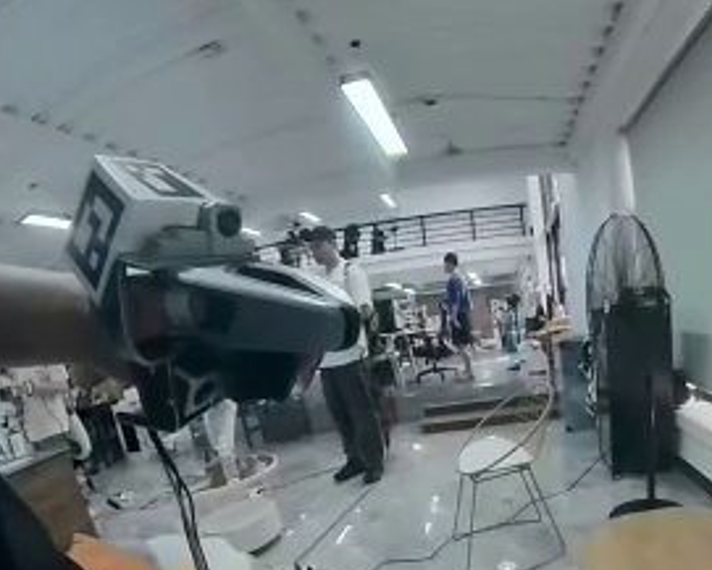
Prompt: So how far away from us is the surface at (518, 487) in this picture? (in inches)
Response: about 79.0 in

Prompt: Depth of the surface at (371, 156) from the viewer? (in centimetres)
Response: about 439.1 cm

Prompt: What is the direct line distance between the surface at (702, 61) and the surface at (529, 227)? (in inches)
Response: about 123.7 in

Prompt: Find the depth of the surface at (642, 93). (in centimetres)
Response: about 241.1 cm

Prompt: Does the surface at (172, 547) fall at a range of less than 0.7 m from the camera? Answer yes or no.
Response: no

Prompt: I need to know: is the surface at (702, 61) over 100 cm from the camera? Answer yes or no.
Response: yes

